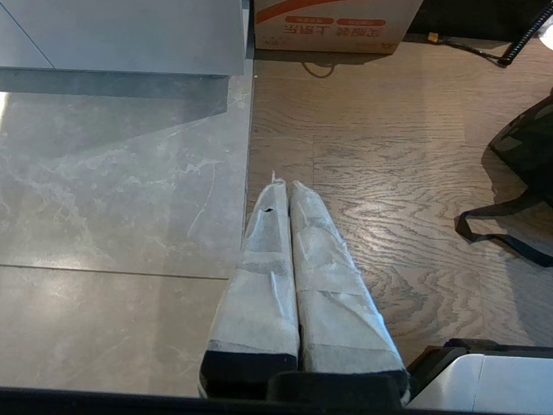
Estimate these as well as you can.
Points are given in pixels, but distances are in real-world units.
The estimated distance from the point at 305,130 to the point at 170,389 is 54.8 cm.
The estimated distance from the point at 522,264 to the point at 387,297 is 26.2 cm.
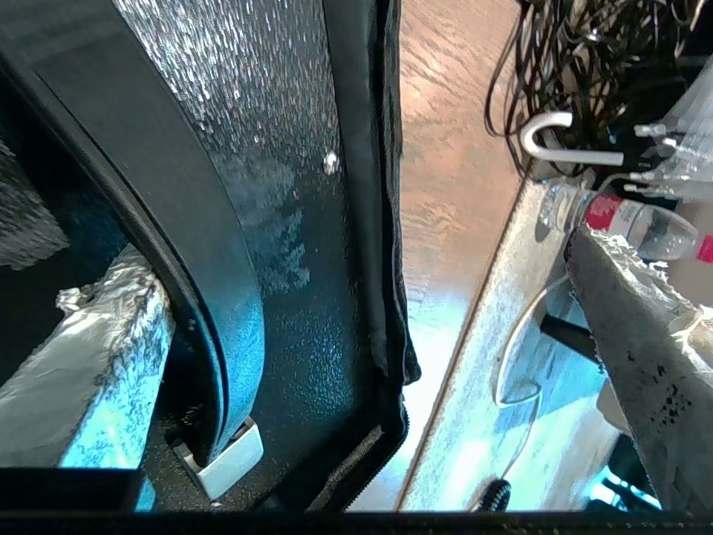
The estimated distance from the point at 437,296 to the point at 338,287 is 22.3 cm.
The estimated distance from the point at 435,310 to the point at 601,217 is 26.5 cm.
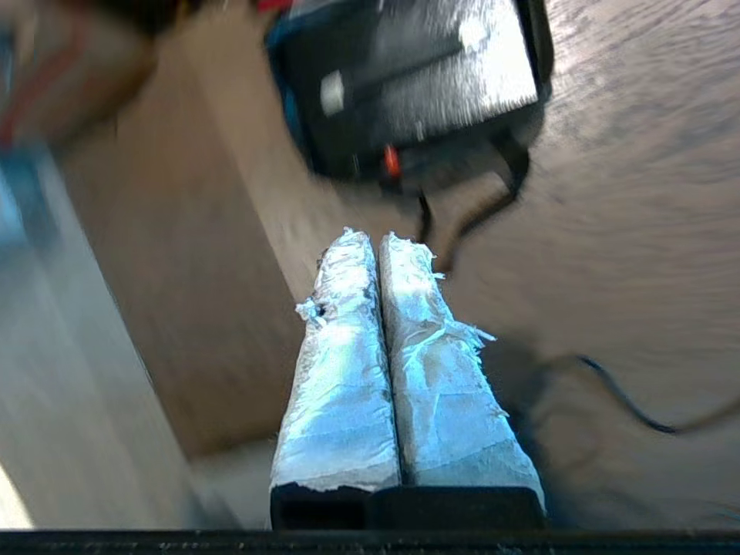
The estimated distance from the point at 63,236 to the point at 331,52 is 68.2 cm.
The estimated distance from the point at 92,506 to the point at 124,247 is 59.7 cm.
